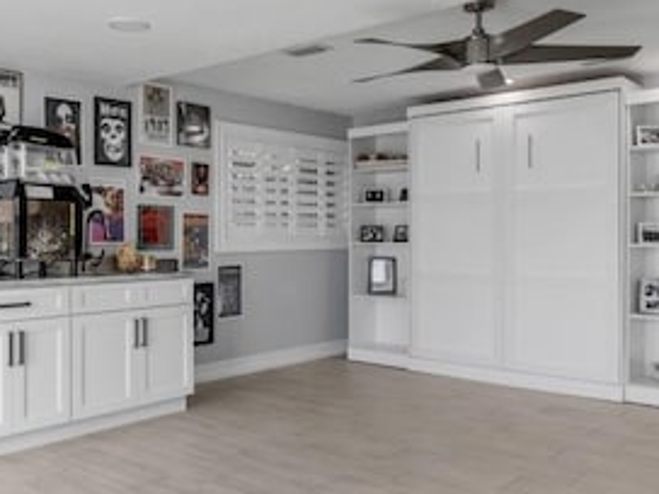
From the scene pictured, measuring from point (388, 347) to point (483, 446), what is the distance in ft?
8.64

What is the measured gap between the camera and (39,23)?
11.4ft

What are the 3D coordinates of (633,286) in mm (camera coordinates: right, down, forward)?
(2270, 302, 5658)

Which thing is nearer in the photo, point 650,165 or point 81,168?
point 81,168

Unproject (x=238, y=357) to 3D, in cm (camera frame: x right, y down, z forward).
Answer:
(-83, 96, 598)

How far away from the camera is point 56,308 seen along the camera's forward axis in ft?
12.8

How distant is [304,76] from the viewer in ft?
18.0

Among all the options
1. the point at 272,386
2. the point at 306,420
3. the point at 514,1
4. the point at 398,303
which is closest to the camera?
the point at 514,1

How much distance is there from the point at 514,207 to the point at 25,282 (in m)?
3.83

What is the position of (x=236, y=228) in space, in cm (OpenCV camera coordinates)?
(-85, -16, 597)

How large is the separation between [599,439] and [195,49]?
11.2ft

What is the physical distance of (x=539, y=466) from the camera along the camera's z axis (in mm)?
3866

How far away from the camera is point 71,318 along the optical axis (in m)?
3.98

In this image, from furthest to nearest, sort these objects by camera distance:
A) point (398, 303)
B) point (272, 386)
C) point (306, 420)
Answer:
point (398, 303) → point (272, 386) → point (306, 420)

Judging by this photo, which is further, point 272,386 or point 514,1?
point 272,386

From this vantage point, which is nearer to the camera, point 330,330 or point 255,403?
point 255,403

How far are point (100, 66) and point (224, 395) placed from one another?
8.47 ft

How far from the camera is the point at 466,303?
19.9ft

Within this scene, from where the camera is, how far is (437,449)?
13.4ft

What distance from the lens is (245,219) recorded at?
20.0 feet

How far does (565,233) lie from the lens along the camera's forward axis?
5.58 m

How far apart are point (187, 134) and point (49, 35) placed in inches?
74.6

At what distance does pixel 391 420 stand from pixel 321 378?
52.3 inches
